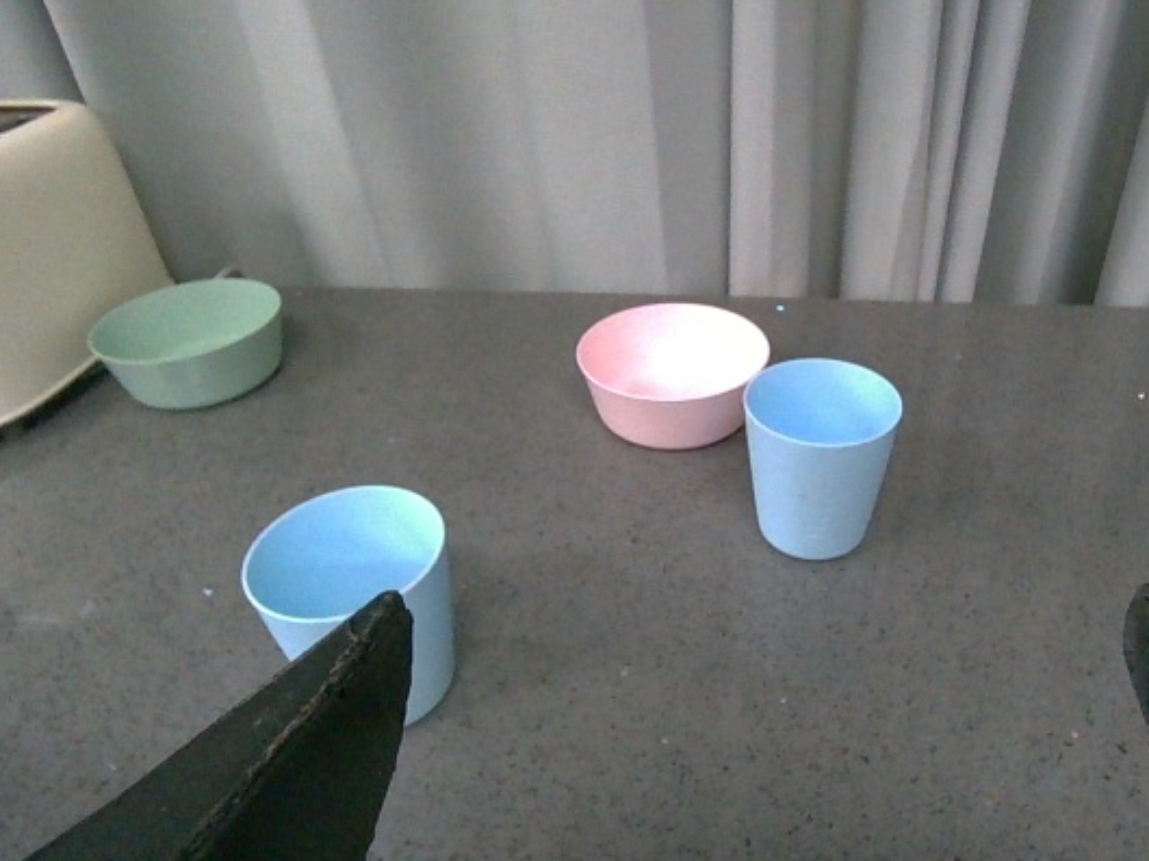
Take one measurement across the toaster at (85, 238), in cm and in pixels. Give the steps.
Actual size ≈ 18.8 cm
Edge pixels: (85, 107), (85, 369)
Apparent size = 369 - 107 = 262 px
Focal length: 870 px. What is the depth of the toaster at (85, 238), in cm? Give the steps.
Distance = focal length × actual size / apparent size = 870 × 18.8 / 262 = 62.4 cm
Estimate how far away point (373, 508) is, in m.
0.373
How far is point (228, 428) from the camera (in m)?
0.562
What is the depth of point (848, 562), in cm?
44.9
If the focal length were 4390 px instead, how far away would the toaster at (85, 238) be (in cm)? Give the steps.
Distance = focal length × actual size / apparent size = 4390 × 18.8 / 262 = 315.0 cm
